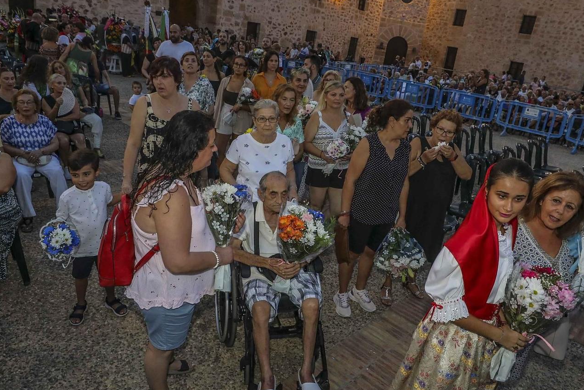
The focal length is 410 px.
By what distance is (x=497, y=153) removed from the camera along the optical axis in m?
6.34

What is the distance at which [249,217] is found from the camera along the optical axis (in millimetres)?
3228

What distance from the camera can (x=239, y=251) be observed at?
121 inches

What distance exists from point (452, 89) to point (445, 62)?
581 inches

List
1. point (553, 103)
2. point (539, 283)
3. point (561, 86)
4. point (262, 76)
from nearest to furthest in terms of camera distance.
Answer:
1. point (539, 283)
2. point (262, 76)
3. point (553, 103)
4. point (561, 86)

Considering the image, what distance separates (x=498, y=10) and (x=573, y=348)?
25.4m

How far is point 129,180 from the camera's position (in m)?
3.85

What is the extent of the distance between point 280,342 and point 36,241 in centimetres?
308

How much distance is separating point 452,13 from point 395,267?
27.3m

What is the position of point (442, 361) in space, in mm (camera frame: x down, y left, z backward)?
(875, -799, -2139)

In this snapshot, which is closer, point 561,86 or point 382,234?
point 382,234

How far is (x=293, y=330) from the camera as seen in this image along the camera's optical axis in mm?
3255

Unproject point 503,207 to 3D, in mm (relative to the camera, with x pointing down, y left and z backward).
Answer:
(63, -1060, -1996)

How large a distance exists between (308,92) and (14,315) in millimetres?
4680

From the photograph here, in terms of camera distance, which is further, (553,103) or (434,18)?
(434,18)

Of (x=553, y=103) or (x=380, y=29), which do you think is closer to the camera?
(x=553, y=103)

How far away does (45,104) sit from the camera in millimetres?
6172

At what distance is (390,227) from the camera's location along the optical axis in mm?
3936

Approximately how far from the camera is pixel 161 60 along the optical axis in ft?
13.5

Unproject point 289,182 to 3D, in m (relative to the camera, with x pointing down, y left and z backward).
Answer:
(-0.11, 0.02, -3.76)

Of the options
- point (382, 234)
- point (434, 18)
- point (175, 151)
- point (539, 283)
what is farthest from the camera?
point (434, 18)

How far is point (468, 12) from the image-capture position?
83.1ft

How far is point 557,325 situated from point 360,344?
163 centimetres
